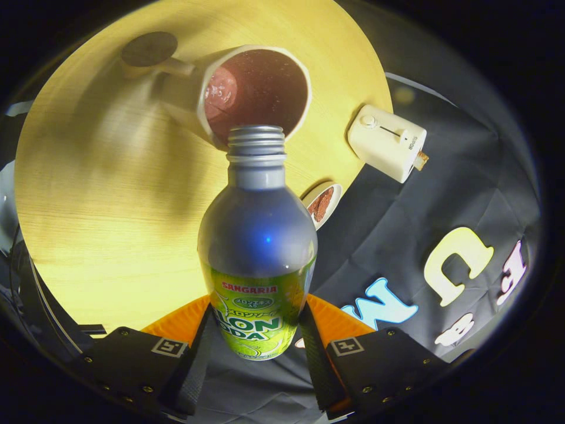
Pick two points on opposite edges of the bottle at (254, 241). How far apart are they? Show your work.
Physical size ≈ 5.9 cm
Endpoints: (199, 257), (313, 226)
Size in the image = sqrt((313 - 199)^2 + (257 - 226)^2) = 118 px
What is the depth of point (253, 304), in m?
0.090
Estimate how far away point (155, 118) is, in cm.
15.7
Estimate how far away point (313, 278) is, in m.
0.751
